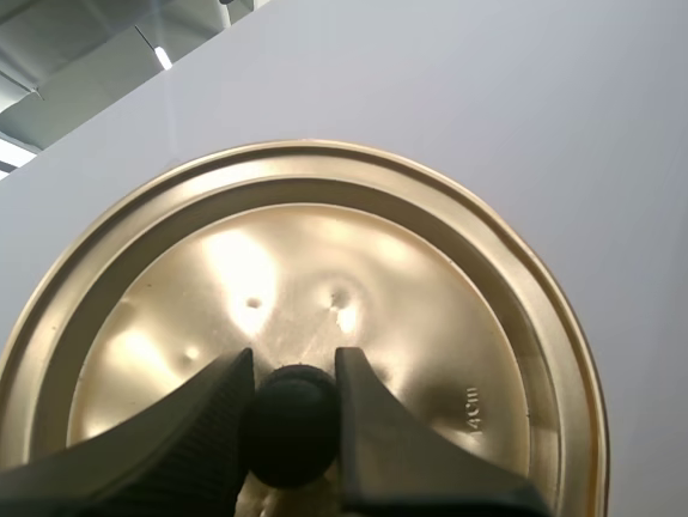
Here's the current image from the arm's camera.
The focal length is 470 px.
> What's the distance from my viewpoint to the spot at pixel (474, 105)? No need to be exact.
42 cm
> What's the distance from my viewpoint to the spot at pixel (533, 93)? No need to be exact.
43 cm
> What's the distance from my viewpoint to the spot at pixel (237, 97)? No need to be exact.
39 cm
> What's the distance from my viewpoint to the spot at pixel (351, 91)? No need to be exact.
41 cm
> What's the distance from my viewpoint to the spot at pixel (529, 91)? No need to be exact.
43 cm
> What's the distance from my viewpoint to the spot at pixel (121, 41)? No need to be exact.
153 cm
